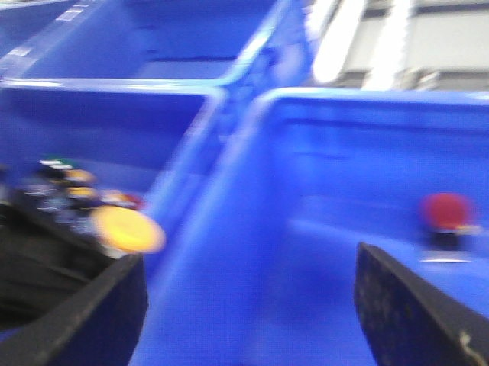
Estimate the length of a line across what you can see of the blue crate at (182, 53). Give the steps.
Real size ≈ 45.4 cm
Edge pixels: (30, 51), (309, 51)
Apparent size = 309 - 30 = 279 px
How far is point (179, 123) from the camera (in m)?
0.46
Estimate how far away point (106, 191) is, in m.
0.56
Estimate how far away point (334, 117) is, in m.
0.35
